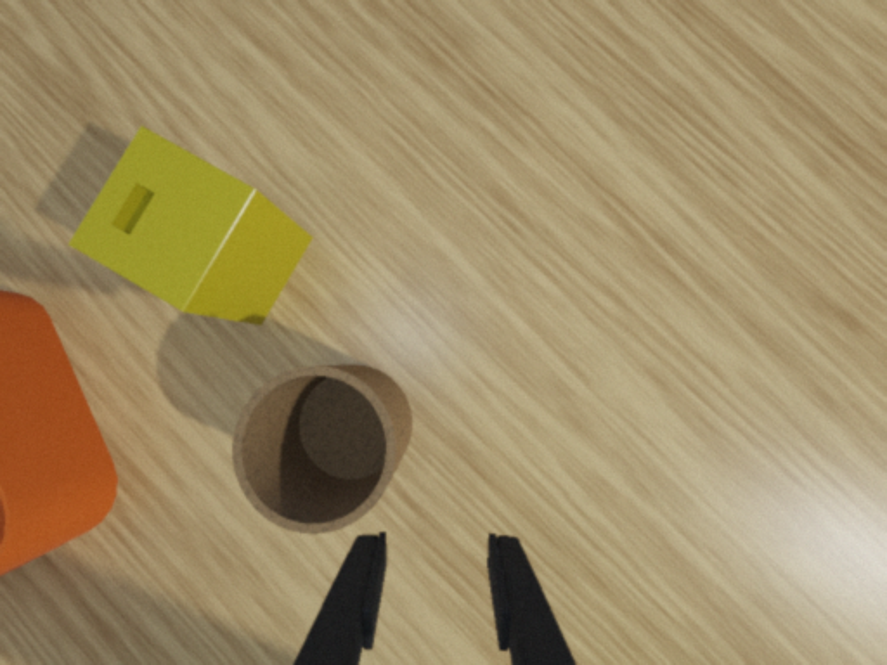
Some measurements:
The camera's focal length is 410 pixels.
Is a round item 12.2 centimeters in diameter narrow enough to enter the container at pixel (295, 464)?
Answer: No
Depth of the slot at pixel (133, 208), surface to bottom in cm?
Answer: Roughly 0.7 centimeters
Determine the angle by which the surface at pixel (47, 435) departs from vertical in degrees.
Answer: Roughly 0°
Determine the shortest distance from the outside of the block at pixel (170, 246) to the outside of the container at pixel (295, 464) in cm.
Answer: Roughly 4.7 centimeters
